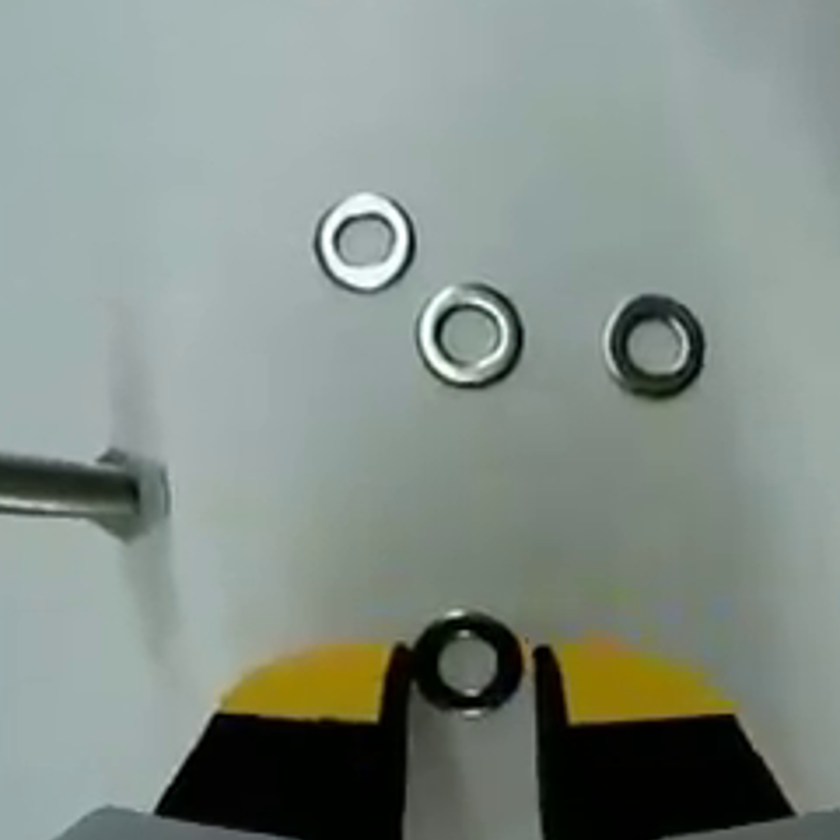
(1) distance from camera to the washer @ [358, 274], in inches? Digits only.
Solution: 5.6
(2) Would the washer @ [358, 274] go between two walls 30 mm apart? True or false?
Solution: true
